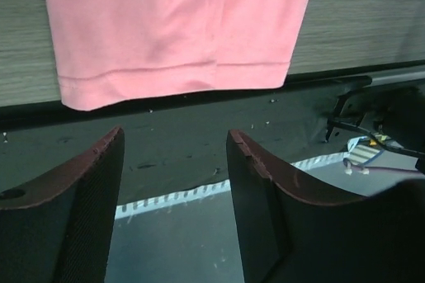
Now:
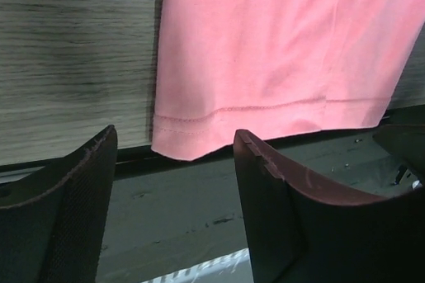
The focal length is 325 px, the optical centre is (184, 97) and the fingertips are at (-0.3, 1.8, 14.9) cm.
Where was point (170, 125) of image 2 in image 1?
[68, 83]
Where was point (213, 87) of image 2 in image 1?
[102, 53]
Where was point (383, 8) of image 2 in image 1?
out of view
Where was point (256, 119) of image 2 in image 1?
[147, 78]
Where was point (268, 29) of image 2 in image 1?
[145, 5]
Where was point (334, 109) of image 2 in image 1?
[227, 71]
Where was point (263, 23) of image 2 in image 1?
[138, 0]
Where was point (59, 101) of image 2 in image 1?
out of view
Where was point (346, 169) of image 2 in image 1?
[267, 126]
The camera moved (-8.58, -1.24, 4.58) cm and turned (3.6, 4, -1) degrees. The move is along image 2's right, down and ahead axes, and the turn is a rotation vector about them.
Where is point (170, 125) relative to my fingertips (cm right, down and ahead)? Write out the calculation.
In image 1: (68, 83)
Lens distortion: small
With the camera's turn undone = (68, 83) rotated by (-3.6, -4, 1) degrees = (42, 101)
Shift in x = 42 - 170 = -128 px
Pixels from centre = 42 - 184 = -142 px
Depth = (focal length · move right - pixels from centre · move ahead) / shift = (325 · (-8.58) - (-142) · 4.58) / (-128) = (-2788.5 - (-650.36)) / (-128) = -2138.14 / (-128) = 16.7 cm
Right of the camera = (x - centre x) · depth / focal length = (170 - 184) · 16.7 / 325 = -0.7 cm
Down from the camera = (y - centre y) · depth / focal length = (125 - 97) · 16.7 / 325 = 1.4 cm
From the fingertips = (right, down, depth) - fingertips = (-0.7, 1.4, 16.7) - (-0.3, 1.8, 14.9) = (-0.4, -0.4, 1.8) cm
Between the fingers? maybe
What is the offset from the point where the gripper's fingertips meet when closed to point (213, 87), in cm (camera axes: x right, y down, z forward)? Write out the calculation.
In image 1: (102, 53)
Lens distortion: small
With the camera's turn undone = (102, 53) rotated by (-3.6, -4, 1) degrees = (79, 71)
Shift in x = 79 - 213 = -134 px
Pixels from centre = 79 - 184 = -105 px
Depth = (focal length · move right - pixels from centre · move ahead) / shift = (325 · (-8.58) - (-105) · 4.58) / (-134) = (-2788.5 - (-480.9)) / (-134) = -2307.6 / (-134) = 17.2 cm
Right of the camera = (x - centre x) · depth / focal length = (213 - 184) · 17.2 / 325 = 1.5 cm
Down from the camera = (y - centre y) · depth / focal length = (87 - 97) · 17.2 / 325 = -0.5 cm
From the fingertips = (right, down, depth) - fingertips = (1.5, -0.5, 17.2) - (-0.3, 1.8, 14.9) = (1.8, -2.3, 2.3) cm
Between the fingers? no
